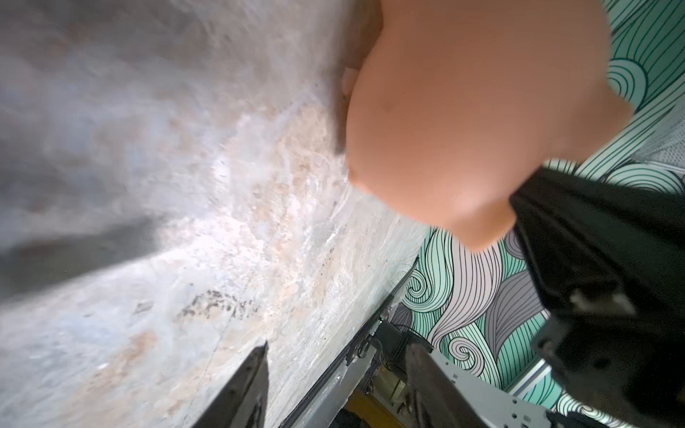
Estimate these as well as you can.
Q: Distance of the surface at x=225, y=288 from the lens in centimetres?
A: About 12.7 centimeters
Q: Hey, which is nearer the camera, the surface at x=66, y=79 or the surface at x=245, y=116?
A: The surface at x=66, y=79
Q: camera to the surface at x=564, y=87 distance pls
Give it in centimetres.
A: About 9.8 centimeters
Q: How much distance separates the camera from the surface at x=234, y=352 in centimetres?
A: About 16.0 centimeters
